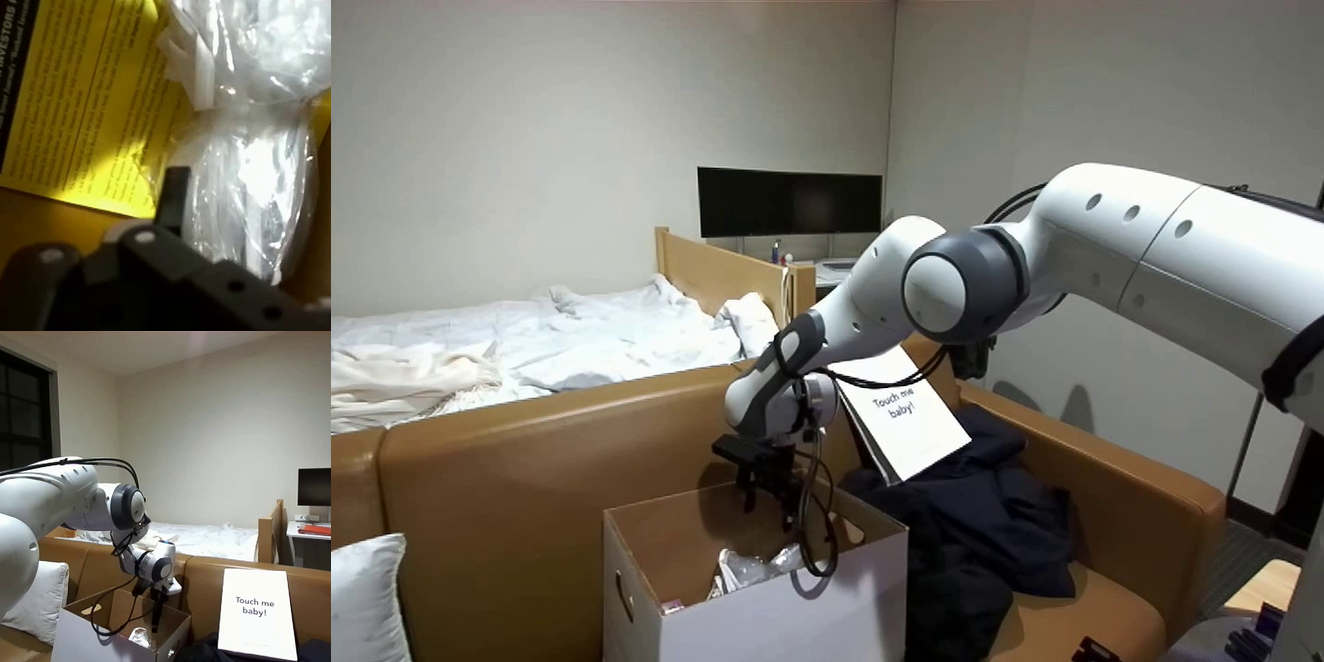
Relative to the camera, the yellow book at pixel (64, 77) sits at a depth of 11.9 in.
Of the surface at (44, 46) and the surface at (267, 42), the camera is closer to the surface at (267, 42).
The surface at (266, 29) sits 8.9 in from the camera.
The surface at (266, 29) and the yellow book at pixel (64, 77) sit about 5.0 in from each other.
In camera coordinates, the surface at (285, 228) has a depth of 11.0 in.
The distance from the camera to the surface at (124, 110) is 12.3 in.
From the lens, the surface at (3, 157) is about 12.7 in away.
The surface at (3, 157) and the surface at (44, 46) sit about 2.8 in from each other.
